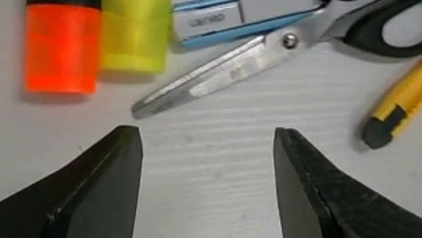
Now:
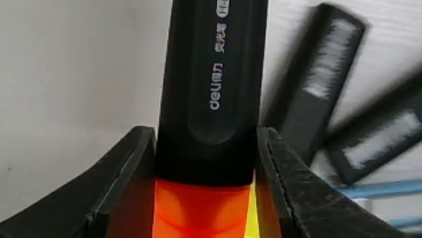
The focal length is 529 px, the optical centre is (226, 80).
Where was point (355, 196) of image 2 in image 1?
[225, 1]
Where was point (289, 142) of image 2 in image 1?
out of view
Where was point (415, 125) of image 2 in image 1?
out of view
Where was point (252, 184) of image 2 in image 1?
on the gripper
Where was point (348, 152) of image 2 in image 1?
out of view
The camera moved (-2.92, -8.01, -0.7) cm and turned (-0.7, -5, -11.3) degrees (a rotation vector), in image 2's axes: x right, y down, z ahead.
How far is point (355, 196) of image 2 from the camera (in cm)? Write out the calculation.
Same point in image 1: (225, 1)
Lens distortion: small
Corrected for the turn = (225, 1) rotated by (0.7, 5, 11.3) degrees = (287, 0)
Parallax in y = 0 - 196 = -196 px
Pixels from centre = 0 - 80 = -80 px
Depth = (focal length * move down - pixels from centre * move ahead) / parallax = (529 * (-8.01) - (-80) * (-0.7)) / (-196) = (-4237.29 - 56) / (-196) = -4293.29 / (-196) = 21.9 cm
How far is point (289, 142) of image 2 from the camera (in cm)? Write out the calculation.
Same point in image 1: out of view, so can't triangulate
Estimated depth ~ 20.7 cm
